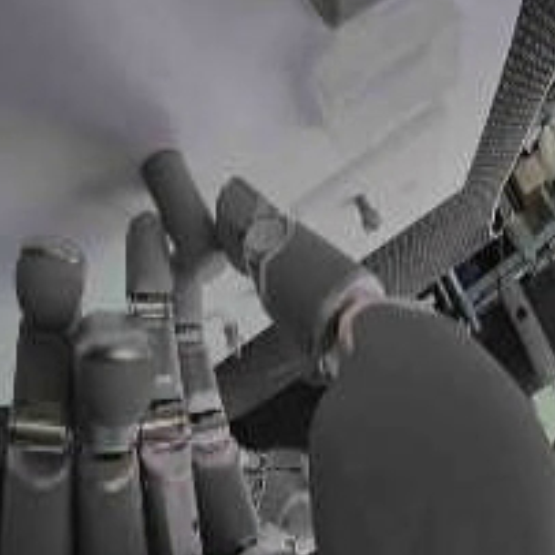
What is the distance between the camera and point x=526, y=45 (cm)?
Point x=526, y=45 is at a depth of 20.5cm.
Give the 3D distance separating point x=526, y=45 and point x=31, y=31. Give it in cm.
The estimated distance from point x=31, y=31 to point x=526, y=45 is 27.6cm.
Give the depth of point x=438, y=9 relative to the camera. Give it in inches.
The z-distance from the camera to point x=438, y=9 is 5.5in.
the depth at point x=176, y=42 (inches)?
The distance from the camera to point x=176, y=42 is 4.1in.
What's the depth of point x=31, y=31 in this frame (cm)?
The depth of point x=31, y=31 is 7.4cm.
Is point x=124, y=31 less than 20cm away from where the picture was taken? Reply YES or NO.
YES
